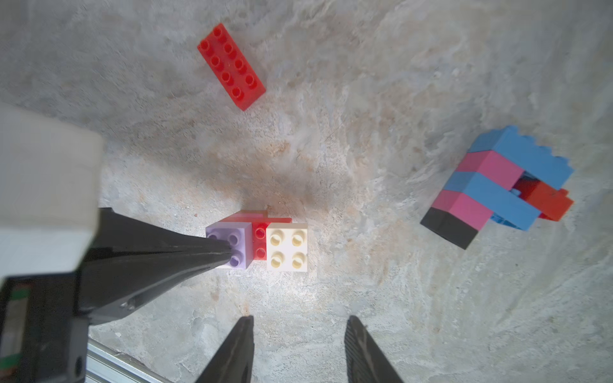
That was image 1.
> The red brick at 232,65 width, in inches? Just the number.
1.3
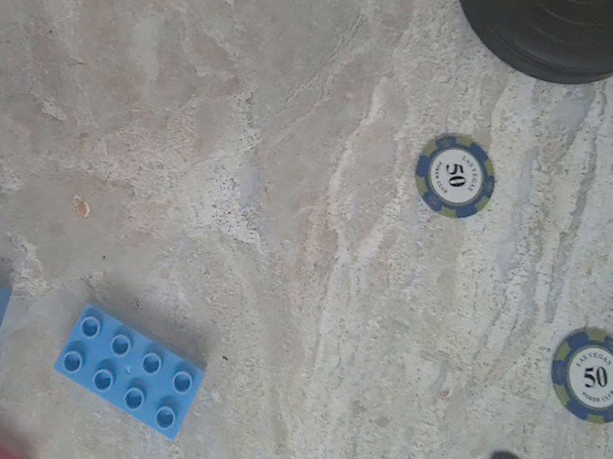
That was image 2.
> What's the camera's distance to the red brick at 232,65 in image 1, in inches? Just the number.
8.0
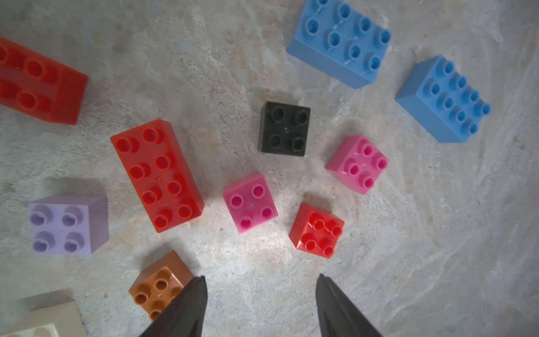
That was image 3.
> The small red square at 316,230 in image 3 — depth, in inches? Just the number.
5.7
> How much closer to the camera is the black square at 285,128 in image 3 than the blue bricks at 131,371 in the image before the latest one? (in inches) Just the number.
5.2
